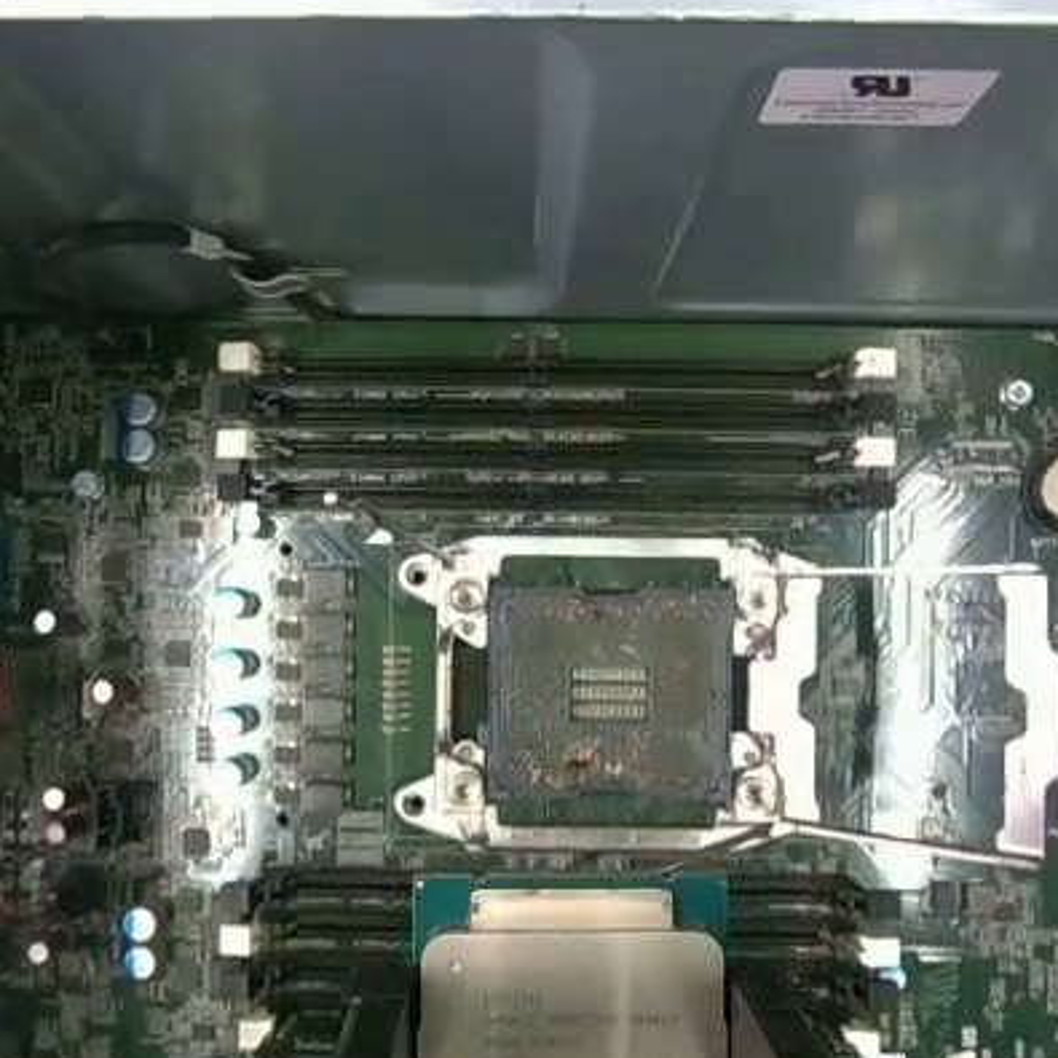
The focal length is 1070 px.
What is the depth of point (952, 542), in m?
0.260
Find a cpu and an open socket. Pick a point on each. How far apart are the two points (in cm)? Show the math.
Cpu: at (571, 1048), depth ≈ 14.9 cm
Open socket: at (601, 689), depth ≈ 25.7 cm
Difference across the image ≈ 4.3 cm
Depth difference = 25.7 - 14.9 = 10.8 cm
Distance = sqrt(difference across the image^2 + depth difference^2) = sqrt(4.3^2 + 10.8^2) = 11.6 cm
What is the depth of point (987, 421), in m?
0.260
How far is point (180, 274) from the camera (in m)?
0.233
